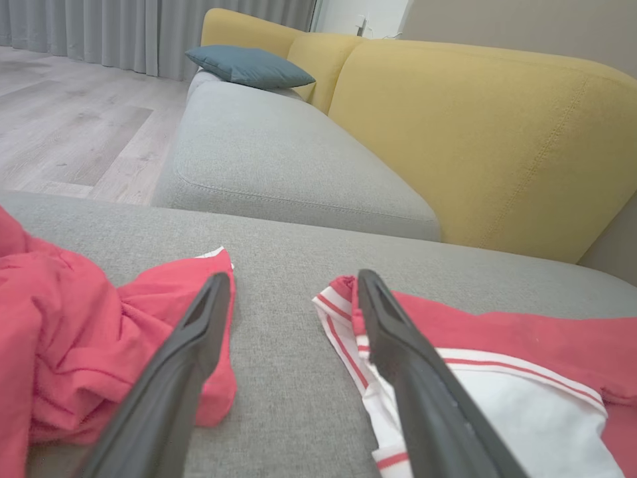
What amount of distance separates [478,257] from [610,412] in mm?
248

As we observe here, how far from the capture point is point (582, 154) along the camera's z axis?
22.90 inches

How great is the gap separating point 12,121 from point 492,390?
1906 mm

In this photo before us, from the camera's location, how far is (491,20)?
1.135 meters

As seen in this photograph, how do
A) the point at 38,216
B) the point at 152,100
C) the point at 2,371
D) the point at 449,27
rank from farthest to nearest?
the point at 152,100 → the point at 449,27 → the point at 38,216 → the point at 2,371

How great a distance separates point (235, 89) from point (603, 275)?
117.9 cm

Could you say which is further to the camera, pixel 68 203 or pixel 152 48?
pixel 152 48

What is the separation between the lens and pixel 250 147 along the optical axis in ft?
2.089

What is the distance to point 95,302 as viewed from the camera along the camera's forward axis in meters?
0.162

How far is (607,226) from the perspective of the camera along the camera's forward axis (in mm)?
733

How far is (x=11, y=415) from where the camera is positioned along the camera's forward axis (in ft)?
0.338

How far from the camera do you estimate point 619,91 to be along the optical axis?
1.836 feet

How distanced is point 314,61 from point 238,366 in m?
1.924

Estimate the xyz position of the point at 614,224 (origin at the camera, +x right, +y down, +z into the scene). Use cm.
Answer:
(63.3, -3.2, 72.2)

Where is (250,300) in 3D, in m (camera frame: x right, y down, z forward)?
(-0.052, 0.047, 0.241)

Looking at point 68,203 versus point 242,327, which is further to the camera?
point 68,203

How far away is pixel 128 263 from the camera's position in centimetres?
24.1

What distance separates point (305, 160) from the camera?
652 mm

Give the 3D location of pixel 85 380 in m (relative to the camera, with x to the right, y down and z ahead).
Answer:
(-0.095, 0.058, 0.121)

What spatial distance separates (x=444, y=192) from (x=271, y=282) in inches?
23.55

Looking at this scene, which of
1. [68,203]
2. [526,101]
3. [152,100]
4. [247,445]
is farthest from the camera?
[152,100]

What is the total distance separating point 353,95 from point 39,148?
1231 mm

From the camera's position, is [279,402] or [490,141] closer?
[279,402]
